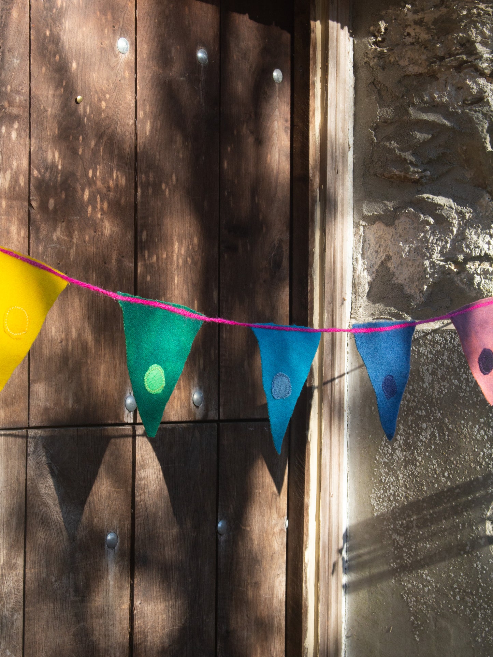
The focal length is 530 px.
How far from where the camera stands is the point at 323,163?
1479mm

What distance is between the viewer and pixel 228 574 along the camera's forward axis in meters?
1.40

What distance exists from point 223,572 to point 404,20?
1.52 metres

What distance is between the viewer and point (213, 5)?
1.42 m

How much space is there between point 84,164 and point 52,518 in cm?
81

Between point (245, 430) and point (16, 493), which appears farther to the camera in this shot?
point (245, 430)

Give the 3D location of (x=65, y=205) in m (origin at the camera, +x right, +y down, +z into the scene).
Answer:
(-0.42, -0.28, 1.23)

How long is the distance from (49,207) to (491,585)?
131cm

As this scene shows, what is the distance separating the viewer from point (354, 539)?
1.46 m

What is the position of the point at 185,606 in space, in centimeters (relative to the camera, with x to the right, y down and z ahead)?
(-15, 70, 134)

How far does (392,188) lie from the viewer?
145cm

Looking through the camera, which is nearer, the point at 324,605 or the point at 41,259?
the point at 41,259

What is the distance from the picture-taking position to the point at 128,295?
93cm

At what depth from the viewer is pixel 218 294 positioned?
4.59 feet

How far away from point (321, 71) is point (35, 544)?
1.41m

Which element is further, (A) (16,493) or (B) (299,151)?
(B) (299,151)

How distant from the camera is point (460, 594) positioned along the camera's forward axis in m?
1.25

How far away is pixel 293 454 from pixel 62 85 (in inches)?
42.9

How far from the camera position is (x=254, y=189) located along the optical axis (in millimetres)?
1457

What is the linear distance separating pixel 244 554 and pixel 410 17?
148 cm

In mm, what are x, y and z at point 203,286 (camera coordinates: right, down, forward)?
(-112, -108, 1378)
